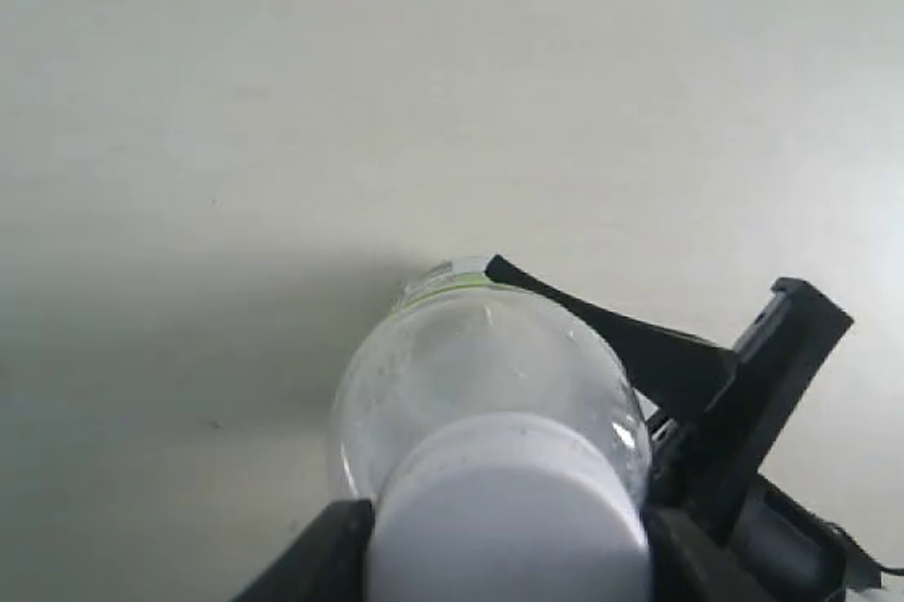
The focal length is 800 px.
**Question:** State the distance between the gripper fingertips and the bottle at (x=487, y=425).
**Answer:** Around 2.6 centimeters.

